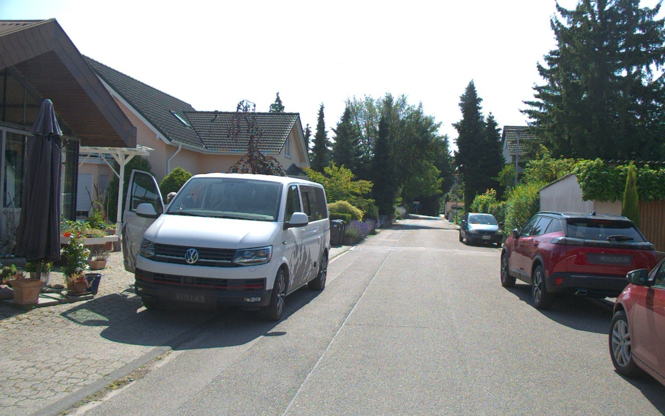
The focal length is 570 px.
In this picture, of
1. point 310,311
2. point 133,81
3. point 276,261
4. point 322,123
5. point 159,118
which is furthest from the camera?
point 322,123

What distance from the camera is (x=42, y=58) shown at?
1211 centimetres

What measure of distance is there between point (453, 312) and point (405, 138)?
1731 inches

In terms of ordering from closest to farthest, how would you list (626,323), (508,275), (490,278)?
(626,323), (508,275), (490,278)

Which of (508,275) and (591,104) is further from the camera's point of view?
(591,104)

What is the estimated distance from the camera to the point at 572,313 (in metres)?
8.61

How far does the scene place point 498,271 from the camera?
14270mm

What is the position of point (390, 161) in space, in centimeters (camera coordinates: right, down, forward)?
(501, -379, 4924)

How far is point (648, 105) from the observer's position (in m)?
38.0

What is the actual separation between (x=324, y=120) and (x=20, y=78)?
34974 millimetres

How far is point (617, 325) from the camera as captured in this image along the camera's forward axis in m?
5.87

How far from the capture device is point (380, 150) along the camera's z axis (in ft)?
161

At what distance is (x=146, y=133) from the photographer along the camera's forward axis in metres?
27.3

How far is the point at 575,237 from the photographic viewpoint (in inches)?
345

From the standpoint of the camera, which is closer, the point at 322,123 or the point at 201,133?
the point at 201,133

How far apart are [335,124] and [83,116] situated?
107ft

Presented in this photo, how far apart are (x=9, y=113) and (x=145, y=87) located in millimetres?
19935

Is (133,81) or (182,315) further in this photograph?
(133,81)

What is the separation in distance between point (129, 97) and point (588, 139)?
27.1 meters

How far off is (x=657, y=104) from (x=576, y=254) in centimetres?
3476

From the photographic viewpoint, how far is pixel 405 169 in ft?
170

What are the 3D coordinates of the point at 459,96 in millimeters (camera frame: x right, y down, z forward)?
(11925, -9906, 53634)

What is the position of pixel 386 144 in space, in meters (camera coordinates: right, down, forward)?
(4.54, -5.16, 48.63)
